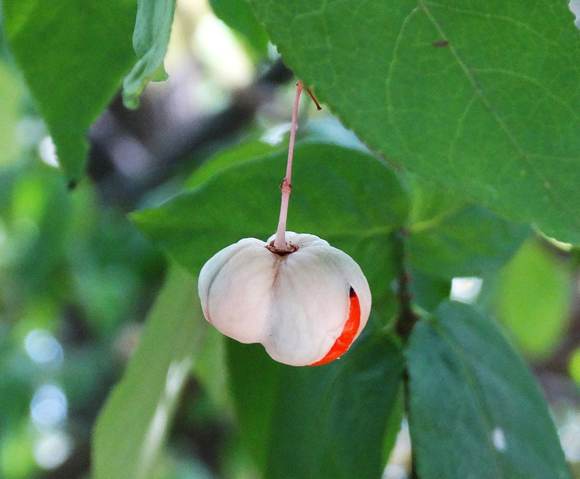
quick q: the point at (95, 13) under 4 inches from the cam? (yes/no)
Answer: yes
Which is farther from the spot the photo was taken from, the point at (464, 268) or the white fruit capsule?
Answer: point at (464, 268)
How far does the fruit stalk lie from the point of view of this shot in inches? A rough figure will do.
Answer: 3
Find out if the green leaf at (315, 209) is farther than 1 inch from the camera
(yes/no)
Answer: yes
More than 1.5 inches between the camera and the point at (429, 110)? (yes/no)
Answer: yes
